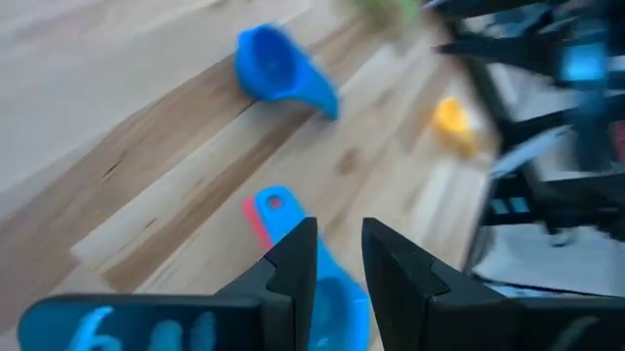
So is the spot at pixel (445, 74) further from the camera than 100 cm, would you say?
No
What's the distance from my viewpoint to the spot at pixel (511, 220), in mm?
769
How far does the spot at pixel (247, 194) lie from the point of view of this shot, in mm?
261
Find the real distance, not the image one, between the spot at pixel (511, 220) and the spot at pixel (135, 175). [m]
0.828
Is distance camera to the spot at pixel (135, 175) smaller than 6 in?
No
